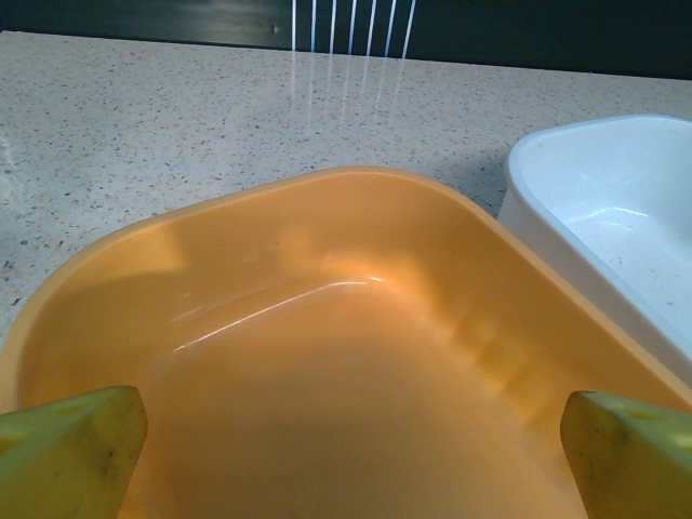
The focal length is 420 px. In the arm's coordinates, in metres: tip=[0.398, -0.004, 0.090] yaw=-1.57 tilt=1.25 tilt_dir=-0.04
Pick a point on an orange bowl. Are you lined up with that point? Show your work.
Orange bowl: pixel (324, 323)
Going straight down, the gripper lands at: (327, 504)
Offset right in the image ≈ -0.004 m
Offset up in the image ≈ 0.074 m
Image right, in the arm's axes = (cos(yaw), sin(yaw)) = (cos(-1.57), sin(-1.57)) = (0.001, -1.000)
Image up, in the arm's axes = (-sin(yaw), cos(yaw)) = (1.000, 0.001)
Move = offset right × image right + offset up × image up = -0.004 × (0.001, -1.000) + 0.074 × (1.000, 0.001) = (0.074, 0.004) m
Goal = tip + move = (0.398, -0.004) + (0.074, 0.004) = (0.472, 0.000) m
Distance to move = √(0.074² + 0.004²) = 0.074 m
Lined up (within 0.02 m)? 0.074 ≥ 0.02, so no
